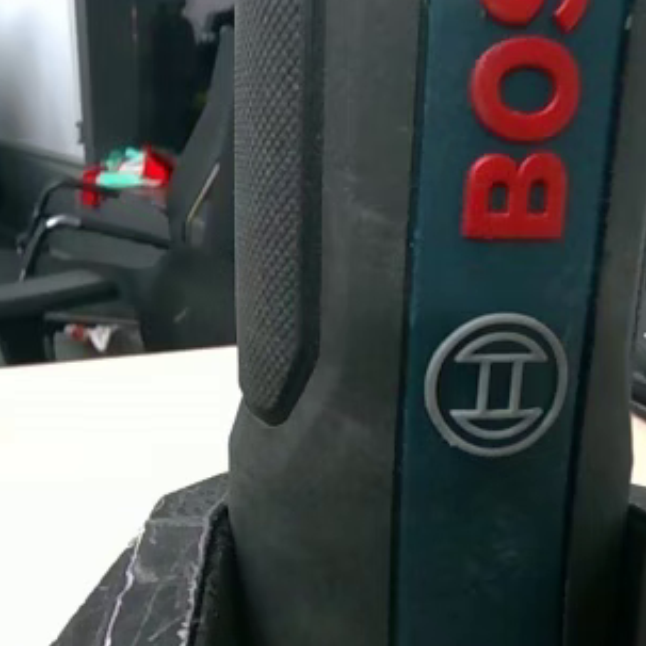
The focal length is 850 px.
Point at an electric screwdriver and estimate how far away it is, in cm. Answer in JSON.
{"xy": [453, 58], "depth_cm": 5.8}
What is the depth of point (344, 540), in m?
0.068
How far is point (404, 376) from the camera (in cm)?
6.4
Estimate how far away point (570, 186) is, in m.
0.062
